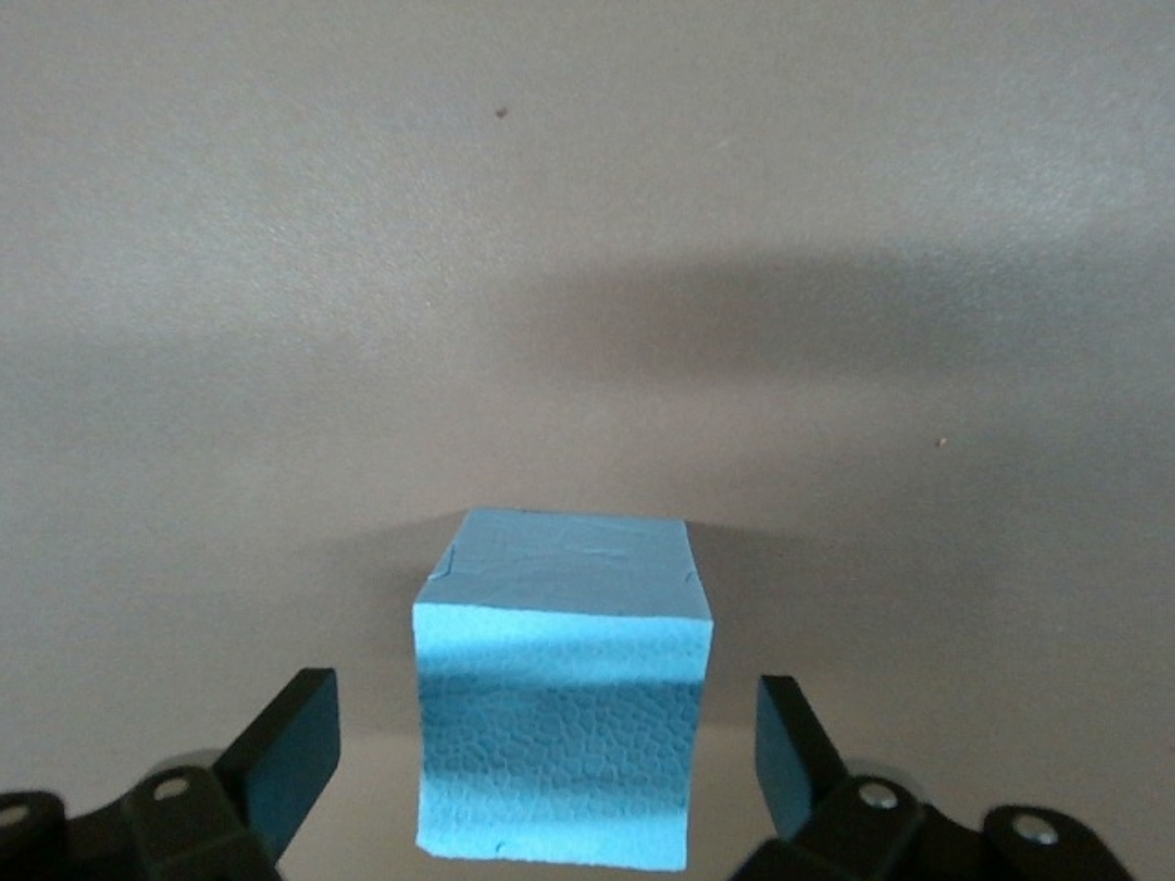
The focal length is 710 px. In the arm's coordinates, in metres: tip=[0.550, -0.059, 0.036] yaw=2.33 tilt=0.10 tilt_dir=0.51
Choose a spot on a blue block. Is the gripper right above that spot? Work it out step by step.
Blue block: at (555, 725)
Spot straight below the gripper: (548, 717)
Offset right in the image ≈ 0.003 m
Offset up in the image ≈ 0.012 m
Image right, in the arm's axes = (cos(yaw), sin(yaw)) = (cos(2.33), sin(2.33)) = (-0.688, 0.725)
Image up, in the arm's axes = (-sin(yaw), cos(yaw)) = (-0.725, -0.688)
Move = offset right × image right + offset up × image up = 0.003 × (-0.688, 0.725) + 0.012 × (-0.725, -0.688) = (-0.011, -0.006) m
New position = tip + move = (0.550, -0.059) + (-0.011, -0.006) = (0.539, -0.065) m
Length of the move = √((-0.011)² + (-0.006)²) = 0.013 m
Lined up (within 0.02 m)? 0.013 < 0.02, so yes
